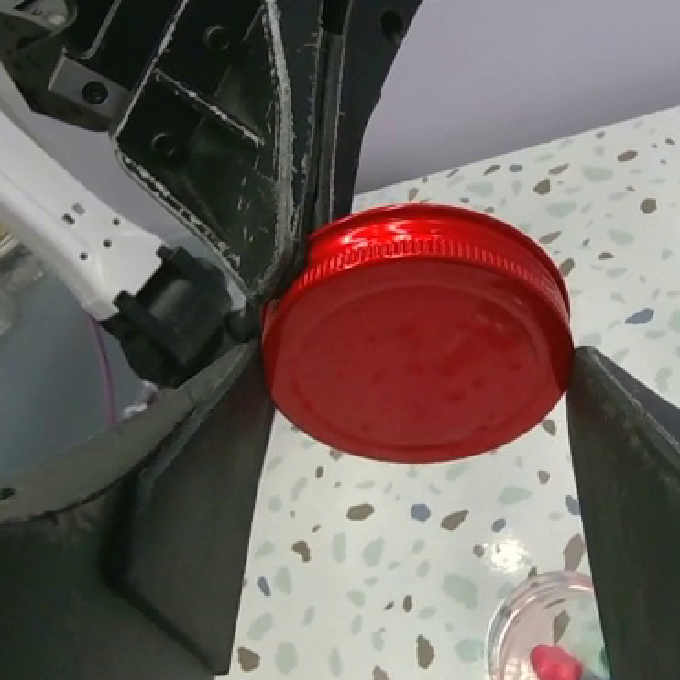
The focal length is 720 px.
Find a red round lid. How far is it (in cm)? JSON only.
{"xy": [420, 343], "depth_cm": 13.6}
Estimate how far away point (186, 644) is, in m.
0.09
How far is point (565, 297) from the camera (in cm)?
13.9
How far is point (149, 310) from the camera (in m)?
0.51
